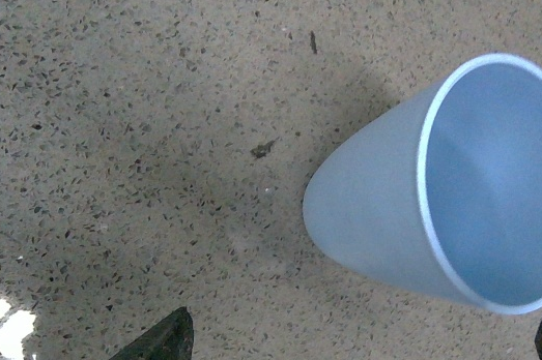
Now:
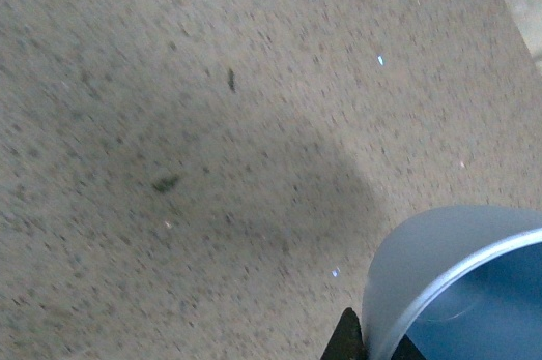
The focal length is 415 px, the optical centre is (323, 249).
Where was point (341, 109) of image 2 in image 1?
[419, 63]
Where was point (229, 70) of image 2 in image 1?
[310, 33]
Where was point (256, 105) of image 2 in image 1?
[338, 65]
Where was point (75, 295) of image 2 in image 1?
[192, 261]
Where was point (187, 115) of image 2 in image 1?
[276, 80]
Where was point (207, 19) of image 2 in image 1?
out of view
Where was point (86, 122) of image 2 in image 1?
[187, 94]
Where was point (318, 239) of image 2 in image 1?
hidden
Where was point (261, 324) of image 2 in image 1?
[361, 284]
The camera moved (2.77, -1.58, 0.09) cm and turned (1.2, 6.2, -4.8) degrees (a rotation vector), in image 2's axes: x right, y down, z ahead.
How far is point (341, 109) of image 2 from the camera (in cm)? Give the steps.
Same point in image 1: (419, 63)
Lens distortion: small
With the camera's turn undone = (419, 63) rotated by (-1.2, -6.2, 4.8) degrees = (386, 84)
Parallax in x = 386 - 341 = 45 px
Pixels from centre = 386 - 323 = 63 px
Depth = (focal length × move right - pixels from centre × move ahead) / parallax = (415 × 2.77 - 63 × 0.09) / 45 = (1149.55 - 5.67) / 45 = 1143.88 / 45 = 25.4 cm
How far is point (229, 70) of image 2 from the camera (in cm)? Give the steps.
Same point in image 1: (310, 33)
Lens distortion: small
With the camera's turn undone = (310, 33) rotated by (-1.2, -6.2, 4.8) degrees = (283, 40)
Parallax in x = 283 - 229 = 54 px
Pixels from centre = 283 - 323 = -40 px
Depth = (focal length × move right - pixels from centre × move ahead) / parallax = (415 × 2.77 - (-40) × 0.09) / 54 = (1149.55 - (-3.6)) / 54 = 1153.15 / 54 = 21.4 cm
